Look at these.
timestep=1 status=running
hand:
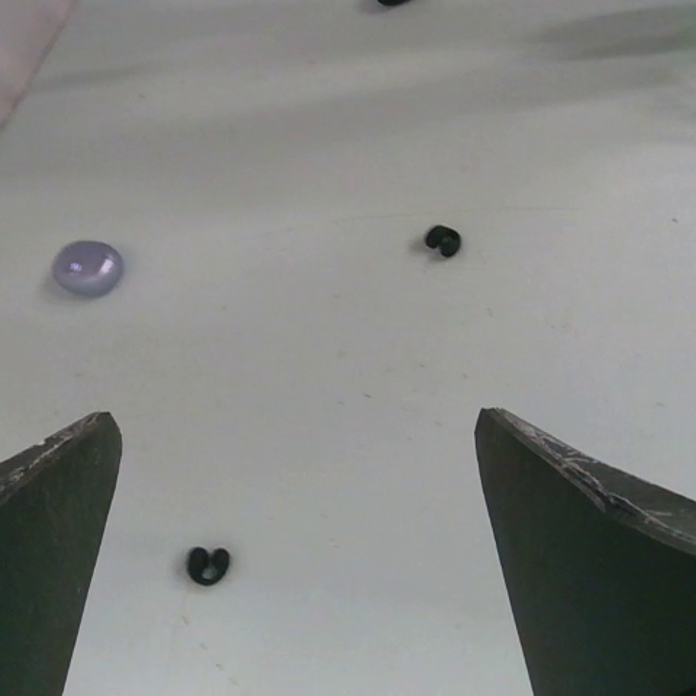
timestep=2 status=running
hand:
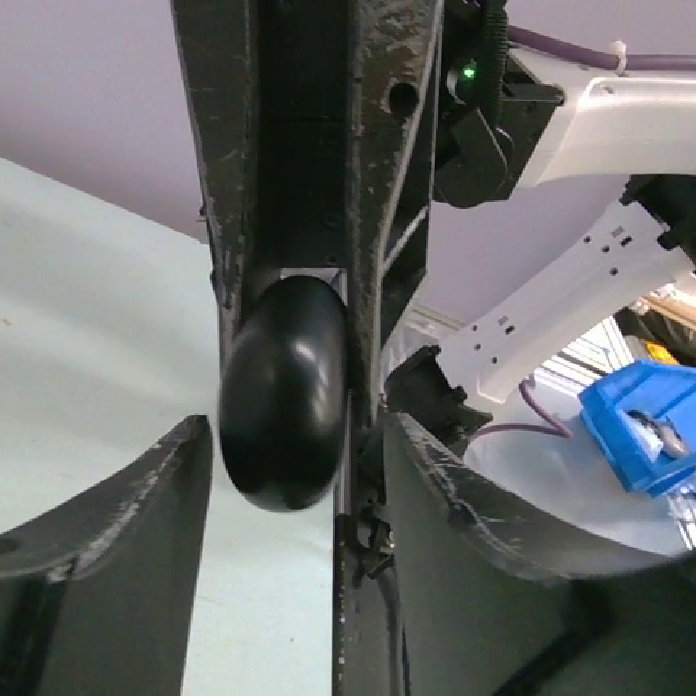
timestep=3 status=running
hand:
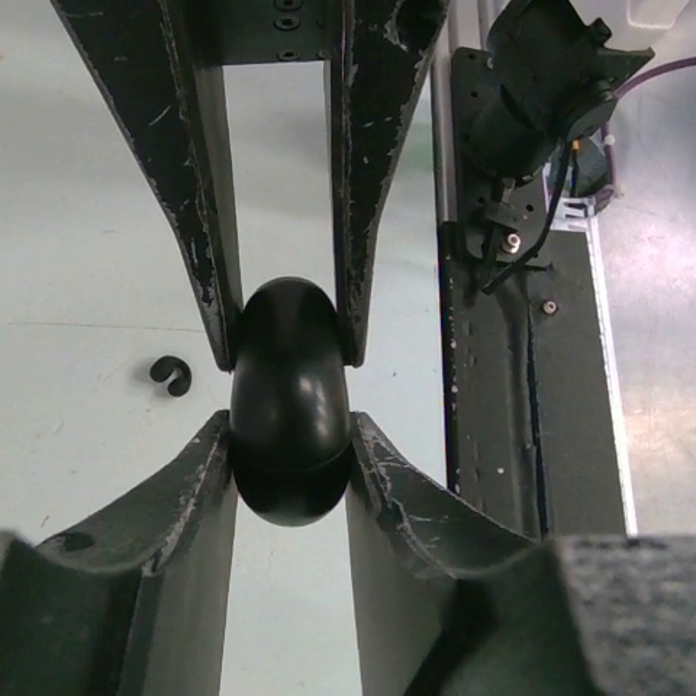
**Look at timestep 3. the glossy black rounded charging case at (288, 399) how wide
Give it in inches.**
The width of the glossy black rounded charging case at (288, 399) is 0.9 in.

